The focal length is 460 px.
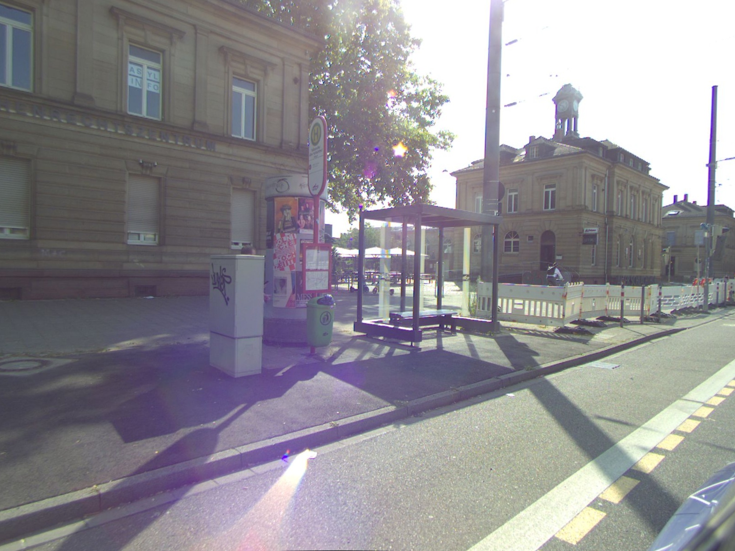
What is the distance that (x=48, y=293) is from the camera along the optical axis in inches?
471

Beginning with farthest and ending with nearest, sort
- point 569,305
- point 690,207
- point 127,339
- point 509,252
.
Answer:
point 690,207
point 509,252
point 569,305
point 127,339

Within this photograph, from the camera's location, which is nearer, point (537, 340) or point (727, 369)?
point (727, 369)

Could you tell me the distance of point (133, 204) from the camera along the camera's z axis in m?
13.7

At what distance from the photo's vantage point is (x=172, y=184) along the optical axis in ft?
46.8

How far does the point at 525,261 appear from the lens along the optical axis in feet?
133

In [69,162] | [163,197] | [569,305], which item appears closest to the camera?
[569,305]

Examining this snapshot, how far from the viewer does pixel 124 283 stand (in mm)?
13296

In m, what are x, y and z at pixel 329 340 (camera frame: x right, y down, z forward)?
(-0.61, 1.00, 7.28)

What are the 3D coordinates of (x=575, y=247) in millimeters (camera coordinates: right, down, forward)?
(16492, -2161, 37422)

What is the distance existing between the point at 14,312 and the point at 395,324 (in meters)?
8.19

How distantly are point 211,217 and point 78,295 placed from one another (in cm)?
465

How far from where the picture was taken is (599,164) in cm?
3856

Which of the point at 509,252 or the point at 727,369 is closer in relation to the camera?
the point at 727,369

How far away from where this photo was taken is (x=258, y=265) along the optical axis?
563 cm

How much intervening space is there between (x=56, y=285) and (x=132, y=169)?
3901mm

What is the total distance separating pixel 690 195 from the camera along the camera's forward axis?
7711 cm

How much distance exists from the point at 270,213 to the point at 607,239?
1558 inches

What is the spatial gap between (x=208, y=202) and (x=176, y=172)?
4.48 feet

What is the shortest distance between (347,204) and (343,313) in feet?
82.1

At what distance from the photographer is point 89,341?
714 centimetres

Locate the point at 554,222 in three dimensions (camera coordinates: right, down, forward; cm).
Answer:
(1534, -424, 3865)

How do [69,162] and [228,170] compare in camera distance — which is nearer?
[69,162]
